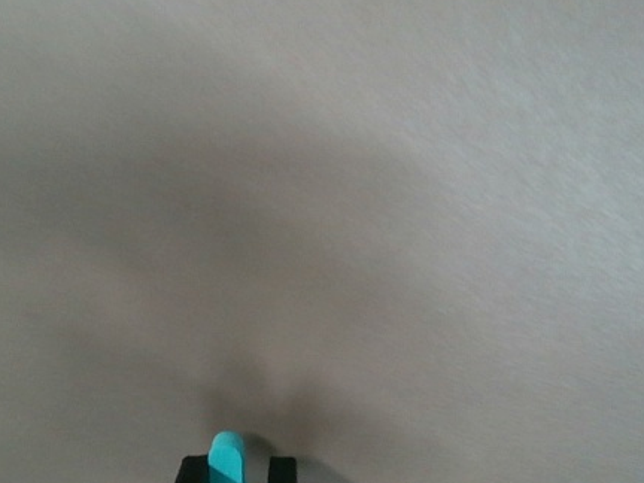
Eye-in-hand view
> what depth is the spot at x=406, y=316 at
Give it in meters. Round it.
0.15 meters.
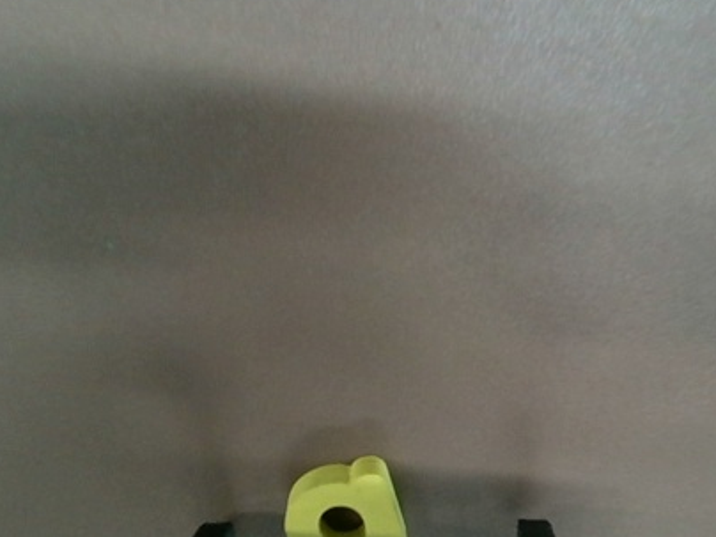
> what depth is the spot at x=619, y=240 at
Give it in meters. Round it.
0.14 meters.
